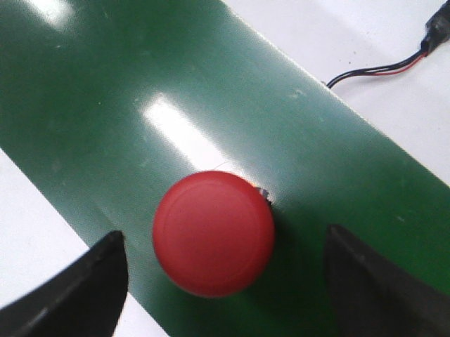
For my lab report, what is the width of the red button in cm? No need to be exact.
4
Say the depth of the black plug. In cm, please. No need to be exact.
25
How far from the camera would you say the red button is in cm? No need to be exact.
12
